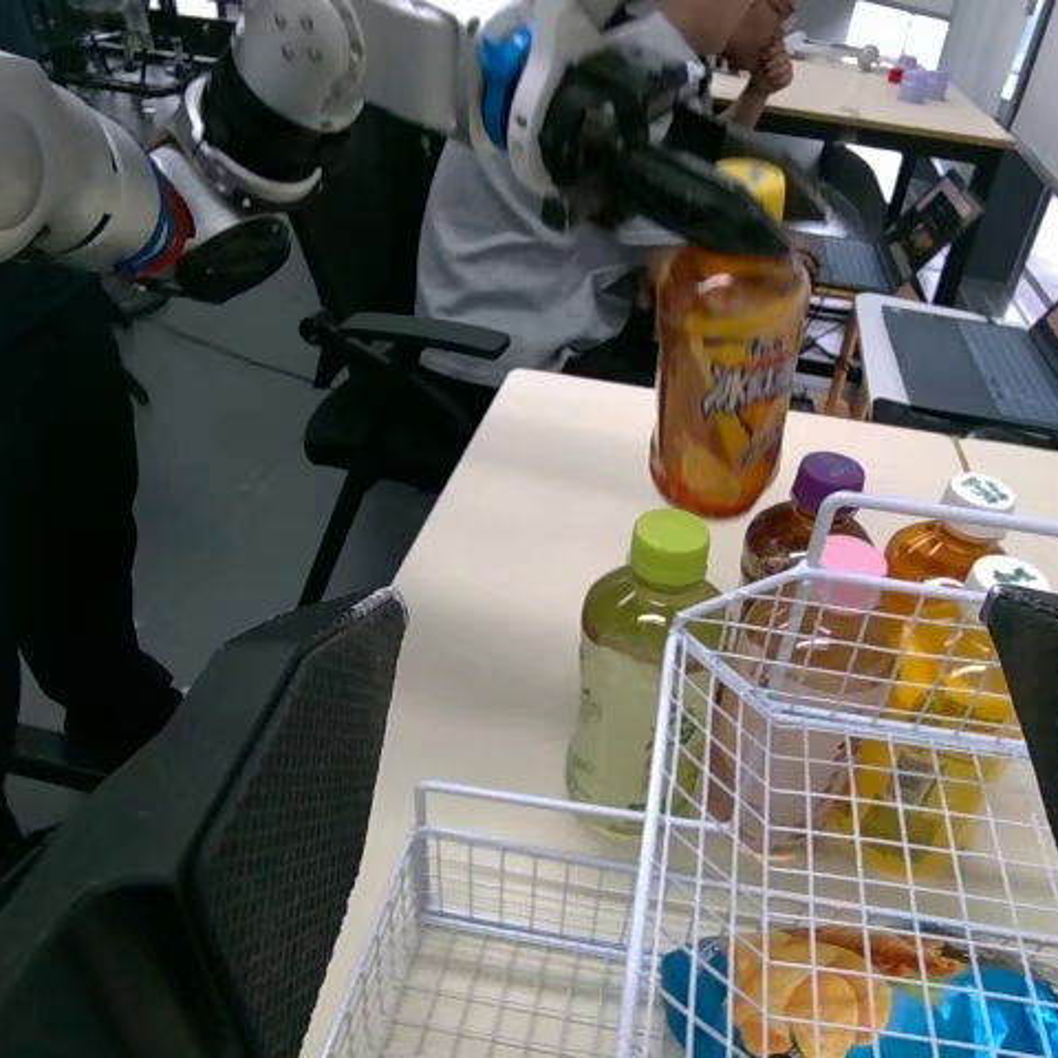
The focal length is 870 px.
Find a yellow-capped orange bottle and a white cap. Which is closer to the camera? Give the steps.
Yellow-capped orange bottle: at (728, 307), depth ≈ 31.9 cm
White cap: at (973, 490), depth ≈ 36.8 cm
Comparison: 31.9 < 36.8
Answer: yellow-capped orange bottle
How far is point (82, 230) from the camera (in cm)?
35.3
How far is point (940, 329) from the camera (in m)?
1.21
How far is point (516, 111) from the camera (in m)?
0.31
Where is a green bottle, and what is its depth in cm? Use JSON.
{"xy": [635, 600], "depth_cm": 32.7}
